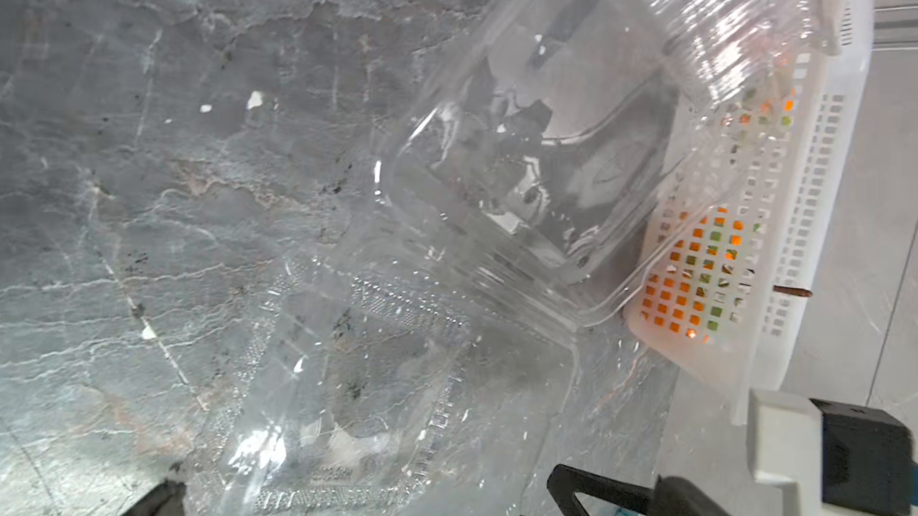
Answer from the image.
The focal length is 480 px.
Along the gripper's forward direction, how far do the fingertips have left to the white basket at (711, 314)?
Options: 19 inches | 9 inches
9 inches
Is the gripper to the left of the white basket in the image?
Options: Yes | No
Yes
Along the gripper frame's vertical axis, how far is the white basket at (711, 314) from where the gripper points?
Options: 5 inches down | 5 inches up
5 inches down
